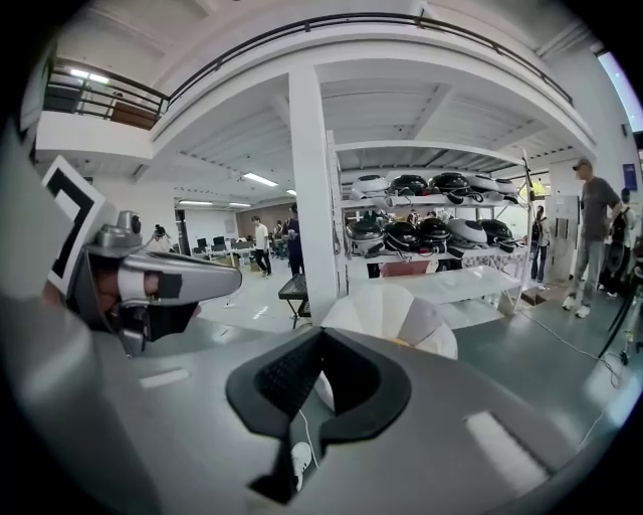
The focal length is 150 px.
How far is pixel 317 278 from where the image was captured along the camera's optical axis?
1.07 metres

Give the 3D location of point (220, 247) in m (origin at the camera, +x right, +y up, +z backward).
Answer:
(-3.783, 0.285, -4.860)

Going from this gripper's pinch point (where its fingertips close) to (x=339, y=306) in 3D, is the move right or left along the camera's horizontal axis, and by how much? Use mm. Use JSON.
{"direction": "right", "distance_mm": 97}

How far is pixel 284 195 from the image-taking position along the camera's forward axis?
4.85 meters

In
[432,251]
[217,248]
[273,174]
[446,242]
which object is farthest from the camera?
[217,248]

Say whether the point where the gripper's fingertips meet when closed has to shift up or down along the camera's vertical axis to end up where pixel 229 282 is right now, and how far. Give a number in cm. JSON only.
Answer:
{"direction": "up", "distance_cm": 2.9}

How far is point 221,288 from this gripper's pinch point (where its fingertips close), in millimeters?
88

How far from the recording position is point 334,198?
101.4 centimetres

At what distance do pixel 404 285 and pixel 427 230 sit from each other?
22.98 inches

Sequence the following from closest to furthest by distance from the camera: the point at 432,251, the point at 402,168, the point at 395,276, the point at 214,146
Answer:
the point at 432,251
the point at 402,168
the point at 395,276
the point at 214,146

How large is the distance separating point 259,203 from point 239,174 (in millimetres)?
1845

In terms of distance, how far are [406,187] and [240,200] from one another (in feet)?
18.53

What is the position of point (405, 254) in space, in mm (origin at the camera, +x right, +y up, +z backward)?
(570, 6, -1009)

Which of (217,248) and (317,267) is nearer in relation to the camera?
(317,267)

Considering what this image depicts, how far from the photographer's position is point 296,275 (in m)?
1.95

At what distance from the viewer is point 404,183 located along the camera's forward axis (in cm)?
103.5

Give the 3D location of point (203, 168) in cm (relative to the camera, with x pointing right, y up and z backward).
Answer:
(-265.5, 190.5, -251.6)

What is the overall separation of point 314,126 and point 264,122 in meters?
1.51

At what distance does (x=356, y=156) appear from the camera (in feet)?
3.57

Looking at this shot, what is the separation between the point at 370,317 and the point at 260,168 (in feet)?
12.80

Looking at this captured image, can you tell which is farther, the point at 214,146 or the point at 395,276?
the point at 214,146

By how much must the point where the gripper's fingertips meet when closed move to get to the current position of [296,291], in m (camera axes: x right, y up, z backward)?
(-0.277, -0.302, -1.381)

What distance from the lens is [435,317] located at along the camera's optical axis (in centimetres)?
82.6

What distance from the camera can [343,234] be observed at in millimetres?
1065

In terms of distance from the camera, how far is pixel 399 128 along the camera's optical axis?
6.259 ft

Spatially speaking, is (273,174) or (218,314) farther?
(273,174)

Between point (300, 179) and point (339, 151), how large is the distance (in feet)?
1.16
